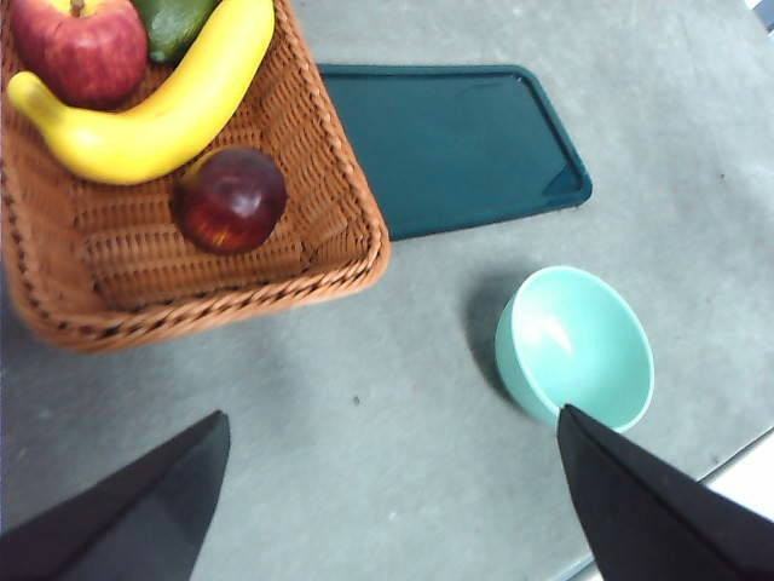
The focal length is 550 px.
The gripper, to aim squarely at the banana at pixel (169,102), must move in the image up.
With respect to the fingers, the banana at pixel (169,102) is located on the left.
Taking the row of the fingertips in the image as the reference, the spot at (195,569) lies below it.
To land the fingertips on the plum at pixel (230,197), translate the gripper 4 inches to the left, 1 inch up and 8 inches forward.
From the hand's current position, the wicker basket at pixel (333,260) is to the left.
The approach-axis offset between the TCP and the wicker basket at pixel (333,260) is 9 inches.
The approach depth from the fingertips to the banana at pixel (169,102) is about 10 inches.
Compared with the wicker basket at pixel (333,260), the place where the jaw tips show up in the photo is lower.
